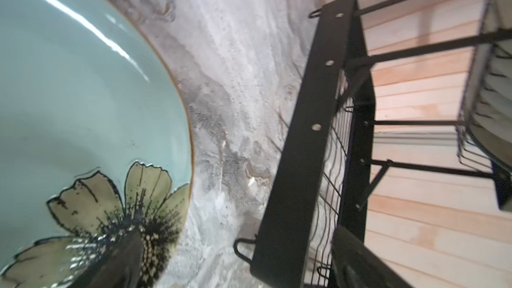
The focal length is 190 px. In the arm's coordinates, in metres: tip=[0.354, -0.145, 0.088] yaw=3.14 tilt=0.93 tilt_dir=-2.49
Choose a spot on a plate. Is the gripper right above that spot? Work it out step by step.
Plate: at (81, 158)
Where the gripper would land: (175, 213)
Gap right in the image ≈ -0.049 m
Gap up in the image ≈ 0.037 m
Image right, in the arm's axes = (cos(yaw), sin(yaw)) = (cos(3.14), sin(3.14)) = (-1.000, 0.002)
Image up, in the arm's axes = (-sin(yaw), cos(yaw)) = (-0.002, -1.000)
Move = gap right × image right + gap up × image up = -0.049 × (-1.000, 0.002) + 0.037 × (-0.002, -1.000) = (0.049, -0.037) m
New position = tip + move = (0.354, -0.145) + (0.049, -0.037) = (0.403, -0.182) m
Length of the move = √(0.049² + (-0.037)²) = 0.061 m
Lined up (within 0.02 m)? 0.061 ≥ 0.02, so no
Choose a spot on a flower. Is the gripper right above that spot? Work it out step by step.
Flower: at (87, 209)
Where the gripper would land: (175, 213)
Gap right in the image ≈ -0.046 m
Gap up in the image ≈ 0.010 m
Image right, in the arm's axes = (cos(yaw), sin(yaw)) = (cos(3.14), sin(3.14)) = (-1.000, 0.002)
Image up, in the arm's axes = (-sin(yaw), cos(yaw)) = (-0.002, -1.000)
Move = gap right × image right + gap up × image up = -0.046 × (-1.000, 0.002) + 0.010 × (-0.002, -1.000) = (0.046, -0.010) m
New position = tip + move = (0.354, -0.145) + (0.046, -0.010) = (0.400, -0.155) m
Length of the move = √(0.046² + (-0.010)²) = 0.047 m
Lined up (within 0.02 m)? 0.047 ≥ 0.02, so no
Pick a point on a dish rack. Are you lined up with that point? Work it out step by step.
Dish rack: at (322, 141)
Where the gripper would land: (175, 213)
Gap right in the image ≈ 0.138 m
Gap up in the image ≈ 0.044 m
Image right, in the arm's axes = (cos(yaw), sin(yaw)) = (cos(3.14), sin(3.14)) = (-1.000, 0.002)
Image up, in the arm's axes = (-sin(yaw), cos(yaw)) = (-0.002, -1.000)
Move = gap right × image right + gap up × image up = 0.138 × (-1.000, 0.002) + 0.044 × (-0.002, -1.000) = (-0.138, -0.044) m
New position = tip + move = (0.354, -0.145) + (-0.138, -0.044) = (0.216, -0.189) m
Length of the move = √((-0.138)² + (-0.044)²) = 0.145 m
Lined up (within 0.02 m)? 0.145 ≥ 0.02, so no
